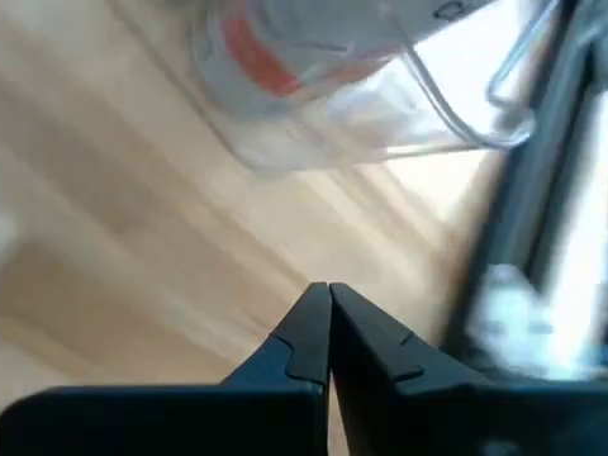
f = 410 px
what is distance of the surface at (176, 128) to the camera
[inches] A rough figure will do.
It's 7 in away.

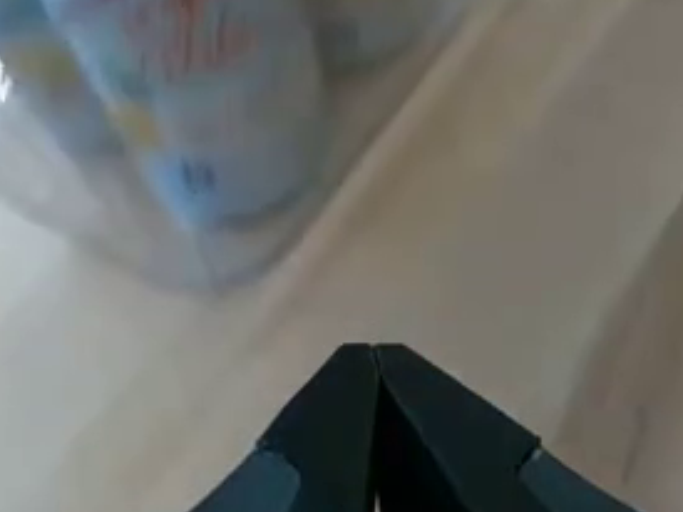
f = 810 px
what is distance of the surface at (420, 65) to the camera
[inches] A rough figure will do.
It's 10 in away.

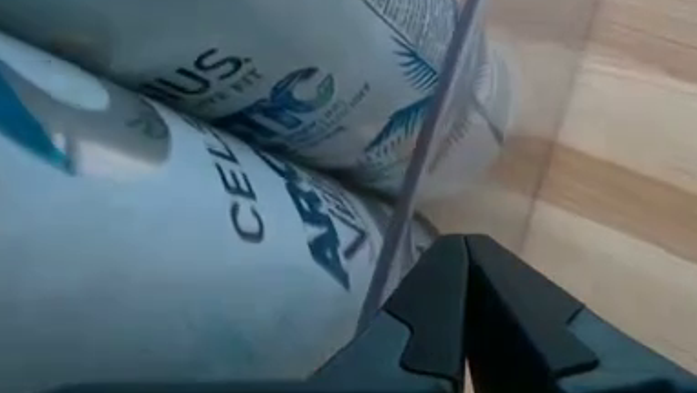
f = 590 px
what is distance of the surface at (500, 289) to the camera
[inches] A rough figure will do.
It's 3 in away.

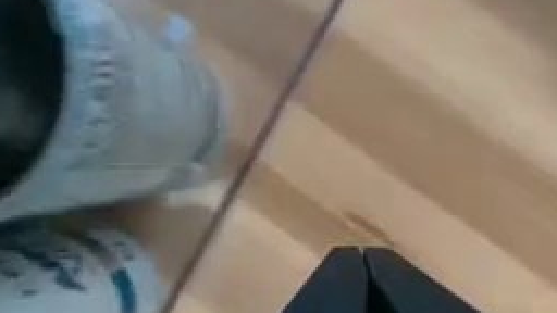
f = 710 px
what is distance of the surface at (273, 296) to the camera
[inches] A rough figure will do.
It's 11 in away.

